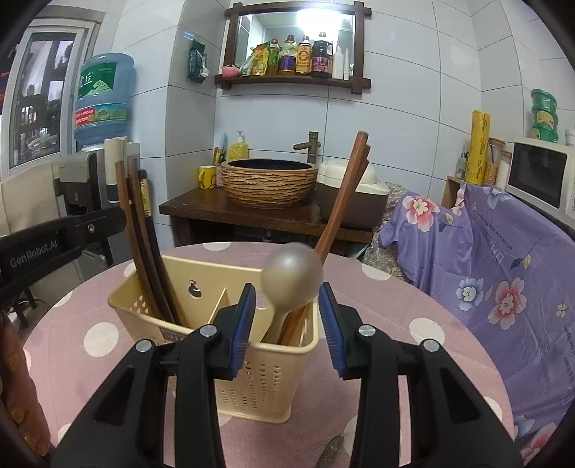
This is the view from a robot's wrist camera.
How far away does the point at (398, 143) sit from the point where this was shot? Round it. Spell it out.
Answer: thirty-six inches
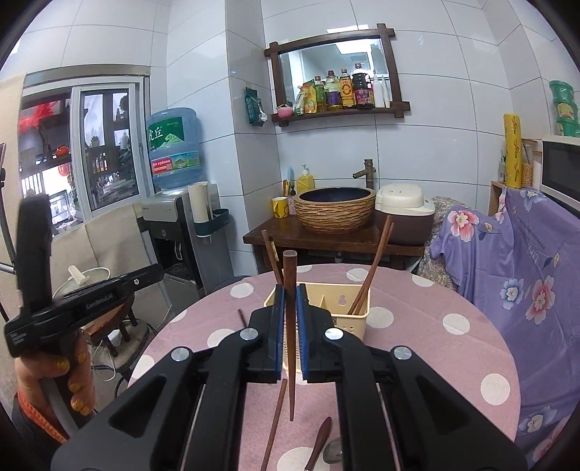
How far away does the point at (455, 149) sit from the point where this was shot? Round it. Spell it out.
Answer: thirty-four inches
